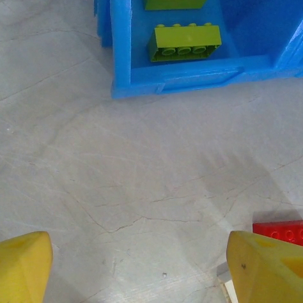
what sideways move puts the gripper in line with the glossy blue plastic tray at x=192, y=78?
From here, 47 millimeters to the right.
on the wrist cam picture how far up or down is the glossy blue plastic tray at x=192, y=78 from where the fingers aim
Move 33 millimeters up.
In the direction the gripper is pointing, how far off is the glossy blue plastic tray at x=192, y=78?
152 millimeters from the fingertips.
